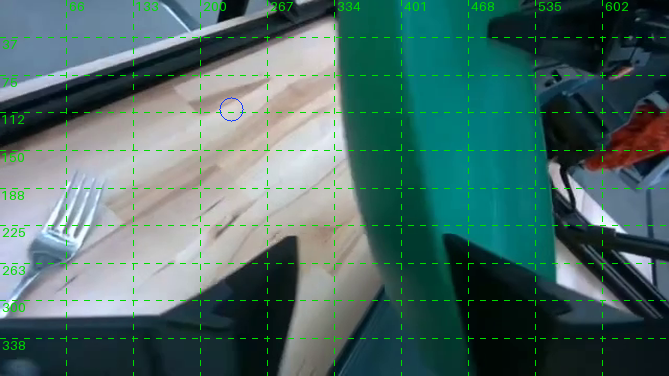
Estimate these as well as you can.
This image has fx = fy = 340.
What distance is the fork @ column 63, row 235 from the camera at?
Around 23.1 cm.
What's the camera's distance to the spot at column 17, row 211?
Around 22.5 cm.
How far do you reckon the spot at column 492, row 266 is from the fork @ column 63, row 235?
Around 27.2 cm.
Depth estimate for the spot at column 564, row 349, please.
Around 5.6 cm.
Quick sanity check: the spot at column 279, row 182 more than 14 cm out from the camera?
Yep.
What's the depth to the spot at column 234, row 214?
Around 29.8 cm.
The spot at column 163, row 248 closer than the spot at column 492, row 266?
Nope.
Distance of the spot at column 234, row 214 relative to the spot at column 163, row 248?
Around 6.3 cm.
